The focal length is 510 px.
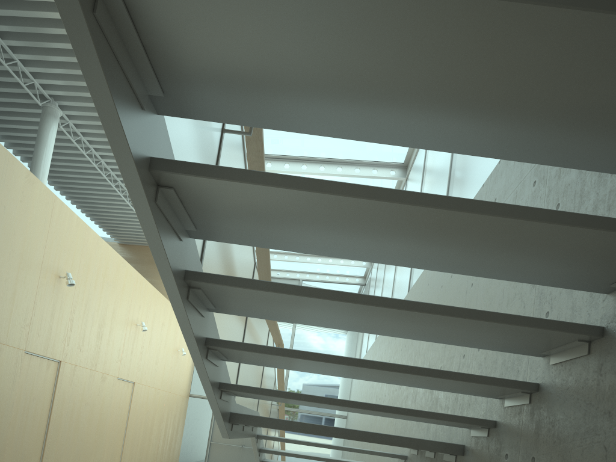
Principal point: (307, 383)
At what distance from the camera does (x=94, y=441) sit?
8915 mm

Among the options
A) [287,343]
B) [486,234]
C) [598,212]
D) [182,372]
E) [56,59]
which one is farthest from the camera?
[287,343]

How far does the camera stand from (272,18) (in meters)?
1.01

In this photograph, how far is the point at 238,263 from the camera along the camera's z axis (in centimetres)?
297

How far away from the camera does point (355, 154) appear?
8.38m

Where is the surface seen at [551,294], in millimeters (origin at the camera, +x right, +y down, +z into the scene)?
(1090, -400, 2284)

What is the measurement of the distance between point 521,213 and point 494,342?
2.79 ft

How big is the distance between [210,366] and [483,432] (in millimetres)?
1578

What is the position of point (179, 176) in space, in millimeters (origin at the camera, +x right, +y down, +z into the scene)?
(-349, -563, 1387)

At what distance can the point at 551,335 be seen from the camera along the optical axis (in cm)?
189

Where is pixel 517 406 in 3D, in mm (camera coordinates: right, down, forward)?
(1023, 110, 2502)

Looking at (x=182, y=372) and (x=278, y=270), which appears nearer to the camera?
(x=182, y=372)

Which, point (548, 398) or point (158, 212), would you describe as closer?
point (158, 212)

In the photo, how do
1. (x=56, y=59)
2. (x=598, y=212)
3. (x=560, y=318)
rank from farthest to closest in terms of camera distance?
(x=56, y=59) → (x=560, y=318) → (x=598, y=212)

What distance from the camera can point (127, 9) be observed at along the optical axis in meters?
1.04

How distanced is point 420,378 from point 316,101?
4.66 ft

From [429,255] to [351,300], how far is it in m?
0.31

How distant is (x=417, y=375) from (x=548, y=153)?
113 centimetres

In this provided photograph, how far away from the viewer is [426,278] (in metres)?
5.41

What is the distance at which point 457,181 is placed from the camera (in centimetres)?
470

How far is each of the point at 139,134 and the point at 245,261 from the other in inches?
74.7

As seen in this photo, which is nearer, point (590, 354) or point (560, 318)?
point (590, 354)

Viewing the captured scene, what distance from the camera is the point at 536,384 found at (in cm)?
229
